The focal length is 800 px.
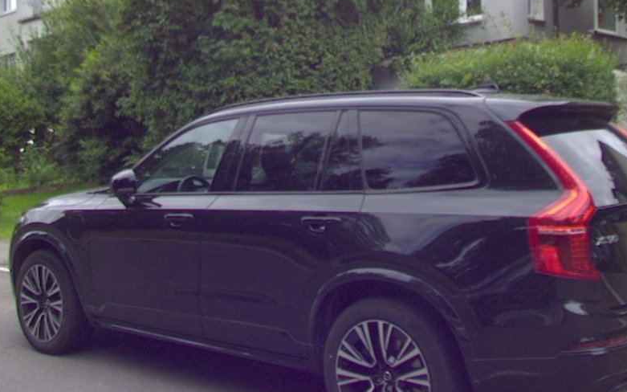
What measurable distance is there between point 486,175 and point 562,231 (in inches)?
16.9

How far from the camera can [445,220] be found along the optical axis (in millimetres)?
3599

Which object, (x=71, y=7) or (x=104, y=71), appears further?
(x=71, y=7)

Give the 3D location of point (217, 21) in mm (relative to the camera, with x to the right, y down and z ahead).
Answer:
(-1540, -2727, 12662)

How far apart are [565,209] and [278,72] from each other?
956 cm

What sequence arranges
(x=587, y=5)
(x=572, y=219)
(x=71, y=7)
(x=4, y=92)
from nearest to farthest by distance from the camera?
(x=572, y=219) → (x=587, y=5) → (x=4, y=92) → (x=71, y=7)

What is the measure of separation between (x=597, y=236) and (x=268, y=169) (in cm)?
341

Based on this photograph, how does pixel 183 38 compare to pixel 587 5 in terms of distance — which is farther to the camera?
pixel 587 5

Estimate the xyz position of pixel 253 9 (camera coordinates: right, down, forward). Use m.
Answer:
(-1.01, -3.02, 13.14)

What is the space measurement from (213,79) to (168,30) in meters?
1.11

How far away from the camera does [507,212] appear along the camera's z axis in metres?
3.57

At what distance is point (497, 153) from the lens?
3.69 meters

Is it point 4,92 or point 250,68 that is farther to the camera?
point 4,92

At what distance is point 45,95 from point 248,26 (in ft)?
32.8

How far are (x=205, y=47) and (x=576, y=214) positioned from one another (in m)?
10.4

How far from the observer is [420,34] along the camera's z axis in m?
15.9

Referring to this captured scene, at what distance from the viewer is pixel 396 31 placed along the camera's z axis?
50.2 ft

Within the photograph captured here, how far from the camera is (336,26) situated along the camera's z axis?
12988 mm

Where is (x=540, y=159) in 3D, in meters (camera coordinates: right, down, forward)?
(0.99, -0.16, 3.55)

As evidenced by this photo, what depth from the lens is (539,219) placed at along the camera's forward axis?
3.49 meters

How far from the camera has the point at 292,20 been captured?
12641mm

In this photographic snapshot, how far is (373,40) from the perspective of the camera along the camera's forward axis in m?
13.6

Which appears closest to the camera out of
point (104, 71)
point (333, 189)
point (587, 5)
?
point (333, 189)
